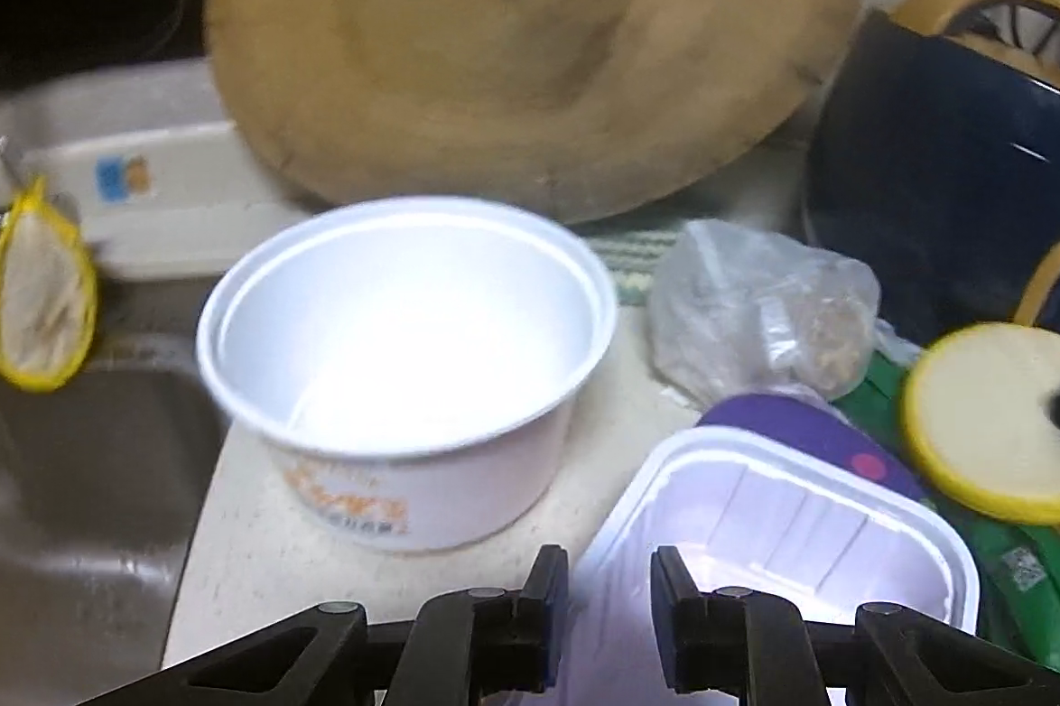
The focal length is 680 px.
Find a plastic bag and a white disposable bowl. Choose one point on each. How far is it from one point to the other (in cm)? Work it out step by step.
Plastic bag: at (745, 310), depth: about 27.7 cm
White disposable bowl: at (409, 351), depth: about 30.1 cm
Gap in the image plane: about 14.9 cm
Depth gap = 30.1 - 27.7 = 2.4 cm
Straight-line distance = sqrt(gap in the image plane^2 + depth gap^2) = sqrt(14.9^2 + 2.4^2) = 15.1 cm
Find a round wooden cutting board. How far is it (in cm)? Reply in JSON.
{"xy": [554, 8], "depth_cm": 33.3}
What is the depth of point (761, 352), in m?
0.270
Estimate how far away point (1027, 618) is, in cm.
20.0
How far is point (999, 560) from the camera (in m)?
0.219
